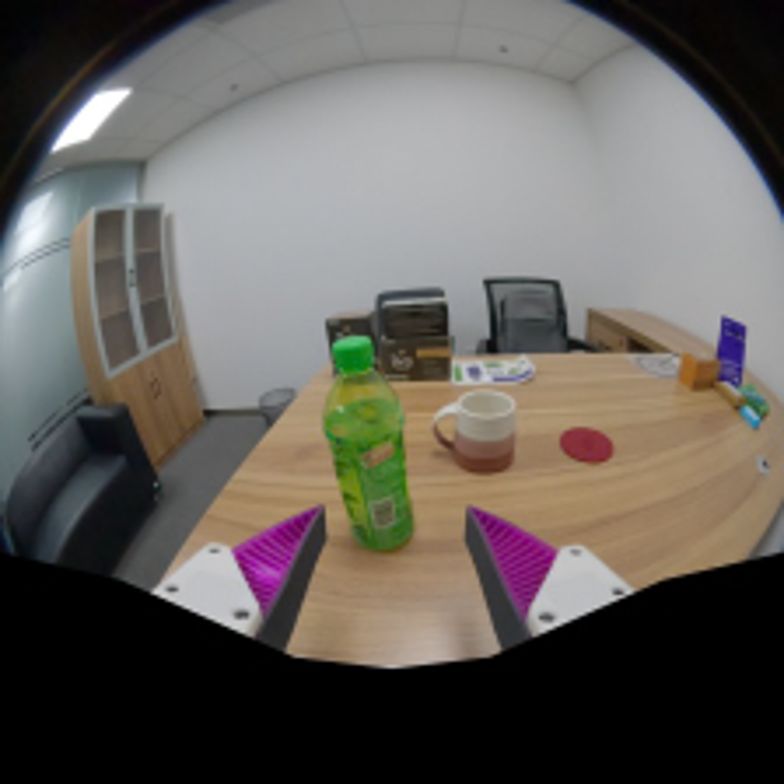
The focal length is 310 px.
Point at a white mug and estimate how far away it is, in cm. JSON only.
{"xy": [477, 428], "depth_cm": 33.4}
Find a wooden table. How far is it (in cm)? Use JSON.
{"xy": [631, 491], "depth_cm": 26.7}
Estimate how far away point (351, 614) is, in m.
0.202
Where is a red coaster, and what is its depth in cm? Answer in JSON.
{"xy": [589, 446], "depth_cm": 36.2}
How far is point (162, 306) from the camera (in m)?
1.786
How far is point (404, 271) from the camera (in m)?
1.711
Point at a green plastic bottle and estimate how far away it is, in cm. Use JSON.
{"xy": [369, 449], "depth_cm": 21.2}
